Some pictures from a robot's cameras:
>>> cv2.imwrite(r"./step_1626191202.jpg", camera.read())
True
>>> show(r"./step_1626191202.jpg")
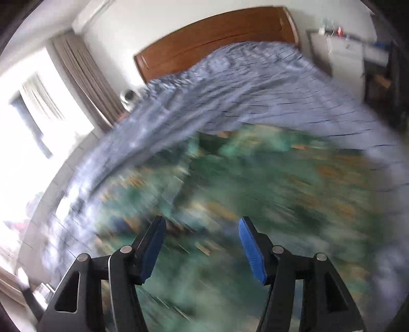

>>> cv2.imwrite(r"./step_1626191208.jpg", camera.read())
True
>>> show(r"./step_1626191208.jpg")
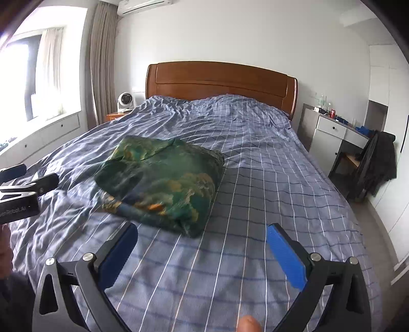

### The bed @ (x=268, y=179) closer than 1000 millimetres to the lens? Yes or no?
Yes

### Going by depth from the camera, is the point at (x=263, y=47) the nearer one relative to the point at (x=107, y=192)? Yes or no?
No

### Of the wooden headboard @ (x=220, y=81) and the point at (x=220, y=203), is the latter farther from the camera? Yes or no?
No

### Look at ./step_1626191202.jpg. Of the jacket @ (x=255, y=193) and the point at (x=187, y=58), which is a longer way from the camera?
The point at (x=187, y=58)

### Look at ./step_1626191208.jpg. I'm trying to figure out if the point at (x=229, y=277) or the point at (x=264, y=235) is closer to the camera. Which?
The point at (x=229, y=277)

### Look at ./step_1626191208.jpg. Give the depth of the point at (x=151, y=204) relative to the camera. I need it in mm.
322 millimetres

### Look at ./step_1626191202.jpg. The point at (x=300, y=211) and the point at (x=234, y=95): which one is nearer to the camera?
The point at (x=300, y=211)

